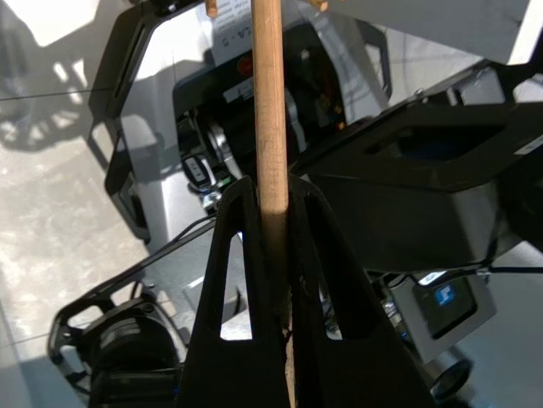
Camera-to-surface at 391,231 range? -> 16.2 in.
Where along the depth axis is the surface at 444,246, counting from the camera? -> 13.9 in.
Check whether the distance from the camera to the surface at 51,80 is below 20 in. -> No.
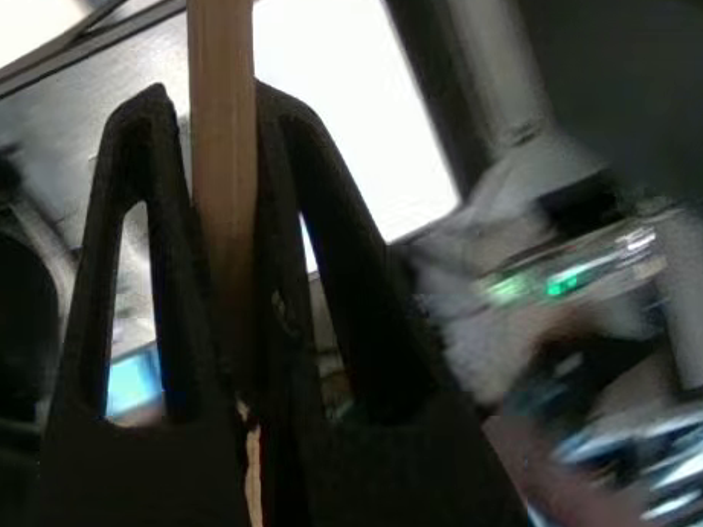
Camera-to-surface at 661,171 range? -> 13.6 in.
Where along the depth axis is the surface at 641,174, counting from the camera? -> 14.3 in.
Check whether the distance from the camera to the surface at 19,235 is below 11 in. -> No.
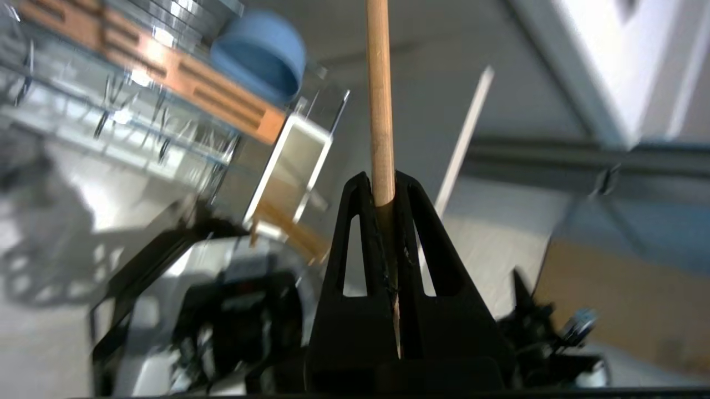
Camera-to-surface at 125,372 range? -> 29.1 in.
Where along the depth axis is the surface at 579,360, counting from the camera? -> 22.2 in.
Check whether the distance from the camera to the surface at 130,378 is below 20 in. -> No.
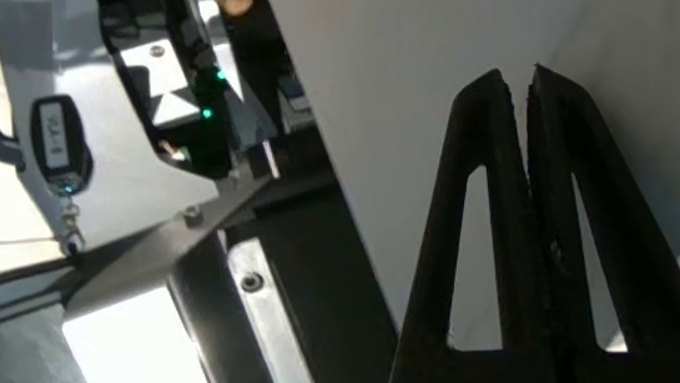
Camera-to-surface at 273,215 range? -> 16.9 in.
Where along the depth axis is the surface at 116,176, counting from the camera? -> 30.6 in.
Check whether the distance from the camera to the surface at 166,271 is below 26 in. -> Yes.
